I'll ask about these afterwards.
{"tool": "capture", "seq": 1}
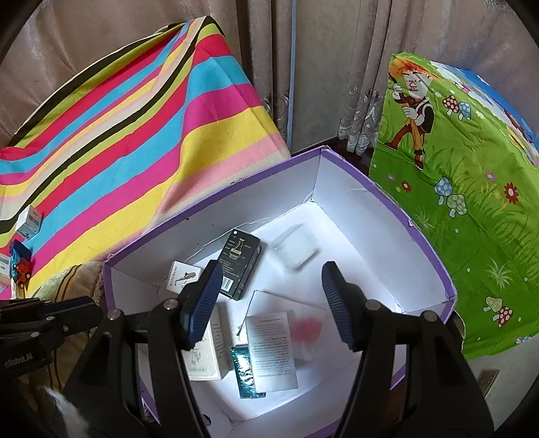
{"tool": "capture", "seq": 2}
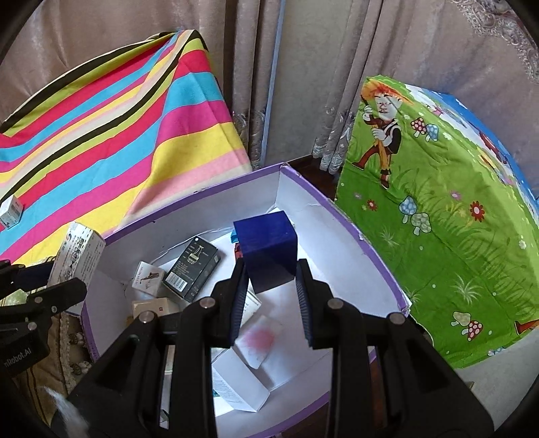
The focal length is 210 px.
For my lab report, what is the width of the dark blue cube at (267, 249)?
2.7 centimetres.
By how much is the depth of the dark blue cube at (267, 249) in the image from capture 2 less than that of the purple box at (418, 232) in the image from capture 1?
7.7 centimetres.
